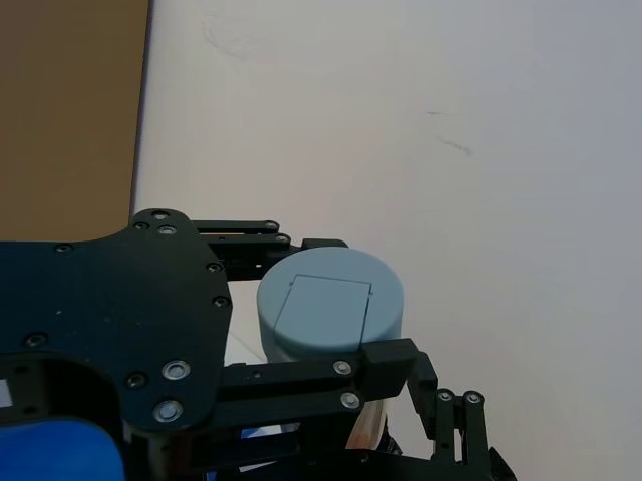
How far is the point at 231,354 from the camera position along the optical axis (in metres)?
0.568

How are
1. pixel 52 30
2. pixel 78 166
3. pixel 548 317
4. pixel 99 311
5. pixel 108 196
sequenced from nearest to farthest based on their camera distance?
pixel 99 311 < pixel 548 317 < pixel 52 30 < pixel 78 166 < pixel 108 196

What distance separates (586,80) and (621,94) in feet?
0.084

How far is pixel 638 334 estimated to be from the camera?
0.284 metres

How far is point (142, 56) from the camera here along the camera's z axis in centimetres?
68.7

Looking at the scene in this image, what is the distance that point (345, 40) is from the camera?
427 mm

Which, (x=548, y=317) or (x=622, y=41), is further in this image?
(x=548, y=317)

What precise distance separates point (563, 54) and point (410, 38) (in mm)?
137

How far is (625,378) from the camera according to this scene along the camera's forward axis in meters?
0.292

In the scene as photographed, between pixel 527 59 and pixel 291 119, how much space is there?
0.265m

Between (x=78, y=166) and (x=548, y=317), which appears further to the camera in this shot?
(x=78, y=166)

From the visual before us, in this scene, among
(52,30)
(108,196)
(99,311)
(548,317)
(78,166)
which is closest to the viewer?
(99,311)

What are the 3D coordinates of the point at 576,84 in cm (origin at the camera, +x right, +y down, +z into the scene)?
(19.4, -11.8, 29.6)

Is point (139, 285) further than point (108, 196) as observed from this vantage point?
No

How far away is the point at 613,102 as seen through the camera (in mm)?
282

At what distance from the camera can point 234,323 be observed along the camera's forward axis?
0.599 m

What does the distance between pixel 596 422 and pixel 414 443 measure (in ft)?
0.568

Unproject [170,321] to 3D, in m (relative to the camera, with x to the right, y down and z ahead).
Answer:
(-0.045, 0.024, 0.120)

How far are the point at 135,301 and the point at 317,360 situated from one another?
2.40 inches

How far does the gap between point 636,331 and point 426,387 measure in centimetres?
25.0

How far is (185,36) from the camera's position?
0.621 metres

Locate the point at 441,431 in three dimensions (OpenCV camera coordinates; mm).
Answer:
(34, 53, 110)

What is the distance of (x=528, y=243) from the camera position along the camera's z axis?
0.327 meters
